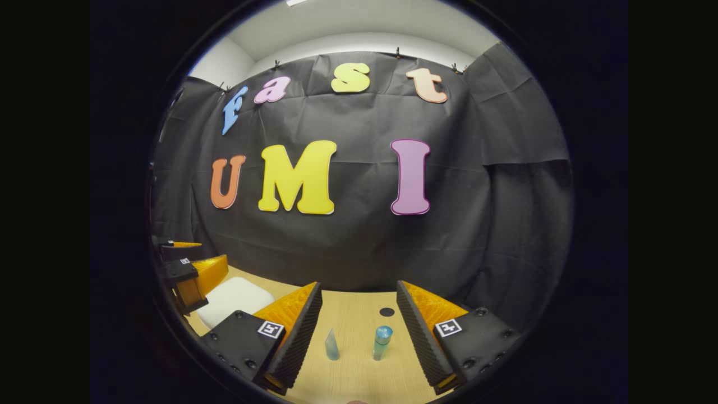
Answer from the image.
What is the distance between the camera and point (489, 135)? 65.9 cm.
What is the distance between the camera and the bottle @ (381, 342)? 32.4 cm.
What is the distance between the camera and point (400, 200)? 69.3 cm.
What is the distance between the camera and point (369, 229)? 71.8 cm.
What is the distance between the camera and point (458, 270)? 75.3 cm.
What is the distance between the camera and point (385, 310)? 62.7 cm.
